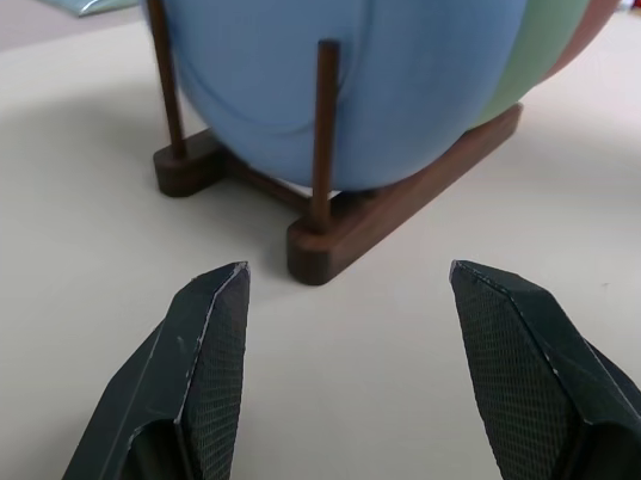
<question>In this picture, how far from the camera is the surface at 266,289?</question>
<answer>19.5 cm.</answer>
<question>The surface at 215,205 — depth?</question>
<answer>23.7 cm.</answer>
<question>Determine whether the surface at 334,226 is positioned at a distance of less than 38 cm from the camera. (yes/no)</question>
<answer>Yes.</answer>
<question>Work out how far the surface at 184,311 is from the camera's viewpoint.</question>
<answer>7.3 cm.</answer>
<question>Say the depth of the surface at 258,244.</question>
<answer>21.8 cm.</answer>
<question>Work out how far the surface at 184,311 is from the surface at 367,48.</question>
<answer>10.6 cm.</answer>
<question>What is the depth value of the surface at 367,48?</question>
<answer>14.4 cm.</answer>
